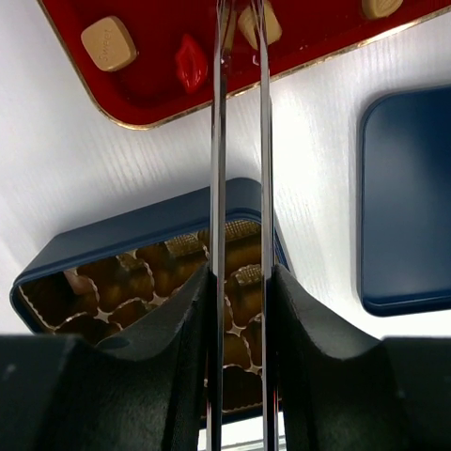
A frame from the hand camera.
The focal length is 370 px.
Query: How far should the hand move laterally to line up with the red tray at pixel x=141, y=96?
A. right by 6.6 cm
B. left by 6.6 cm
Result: B
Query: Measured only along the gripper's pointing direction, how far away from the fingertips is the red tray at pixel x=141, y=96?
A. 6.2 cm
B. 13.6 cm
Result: B
